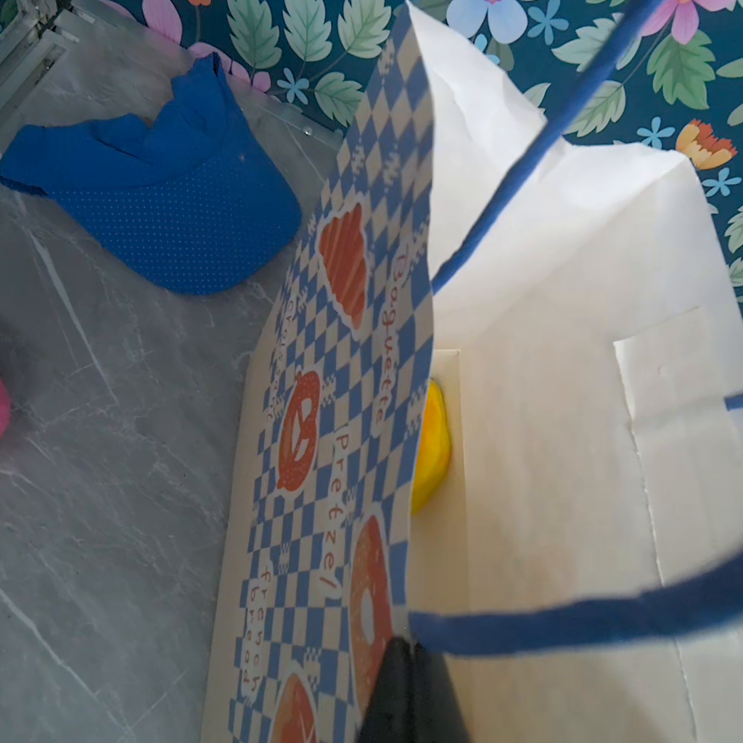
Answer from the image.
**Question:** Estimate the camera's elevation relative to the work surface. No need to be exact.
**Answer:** 0.37m

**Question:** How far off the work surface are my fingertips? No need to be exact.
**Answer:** 0.27m

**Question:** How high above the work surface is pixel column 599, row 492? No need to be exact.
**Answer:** 0.20m

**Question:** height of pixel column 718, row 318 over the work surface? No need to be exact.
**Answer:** 0.27m

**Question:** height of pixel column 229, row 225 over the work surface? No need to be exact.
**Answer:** 0.03m

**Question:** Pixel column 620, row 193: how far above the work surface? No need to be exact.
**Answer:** 0.25m

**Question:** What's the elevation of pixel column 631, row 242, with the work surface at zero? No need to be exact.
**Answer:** 0.25m

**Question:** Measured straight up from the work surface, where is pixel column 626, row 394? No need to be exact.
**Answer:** 0.23m

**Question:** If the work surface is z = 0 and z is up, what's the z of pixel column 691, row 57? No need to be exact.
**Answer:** 0.21m

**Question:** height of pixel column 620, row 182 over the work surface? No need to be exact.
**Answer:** 0.26m

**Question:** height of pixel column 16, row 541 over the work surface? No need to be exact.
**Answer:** 0.00m

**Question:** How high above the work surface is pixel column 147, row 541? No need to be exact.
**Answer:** 0.00m

